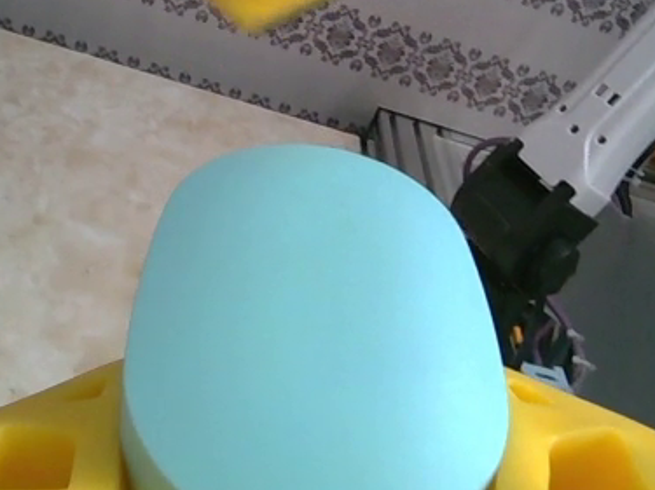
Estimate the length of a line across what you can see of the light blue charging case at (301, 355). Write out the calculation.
Actual size ~ 3.9 cm
Edge pixels: (126, 355), (498, 355)
Size in the image = 498 - 126 = 372 px
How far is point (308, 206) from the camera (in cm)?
8.6
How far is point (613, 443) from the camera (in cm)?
6.9
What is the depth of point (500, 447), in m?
0.065
